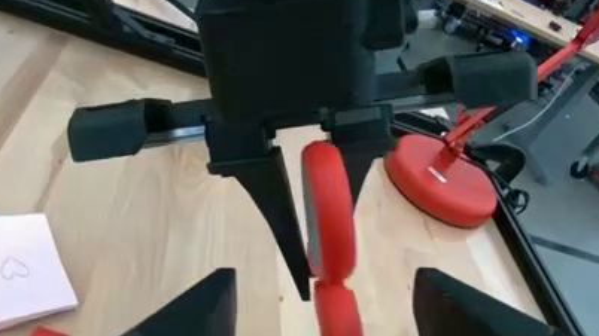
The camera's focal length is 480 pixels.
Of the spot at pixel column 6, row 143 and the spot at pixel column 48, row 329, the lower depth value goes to the spot at pixel column 48, row 329.
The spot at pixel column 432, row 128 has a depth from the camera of 69.9 centimetres.
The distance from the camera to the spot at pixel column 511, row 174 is 71.4 centimetres.
